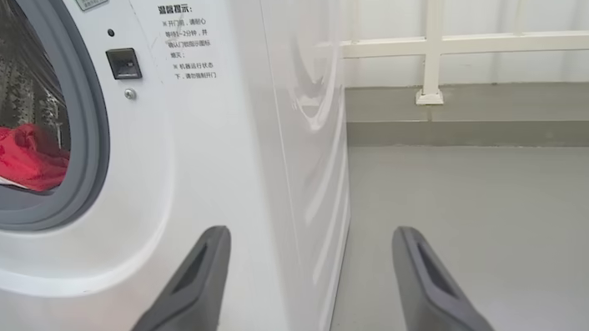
Q: how far is pixel (70, 76) from pixel (205, 208) in real life
(a) 6 in (b) 4 in (c) 3 in
A: a
Q: Looking at this photo, what's the depth of pixel (518, 48)?
(a) 44 in (b) 91 in
A: a
Q: How much is the distance from pixel (323, 203) to pixel (39, 226)?
(a) 8 in (b) 13 in (c) 21 in
A: b
Q: Which is nearer to the camera, would you say: pixel (39, 226) or pixel (323, 203)?
(a) pixel (323, 203) (b) pixel (39, 226)
A: b
Q: depth from camera for pixel (510, 324)
(a) 50 in (b) 5 in (c) 24 in (d) 11 in
A: c
Q: i need the depth for pixel (70, 76)
(a) 26 in (b) 6 in (c) 13 in (d) 52 in
A: c
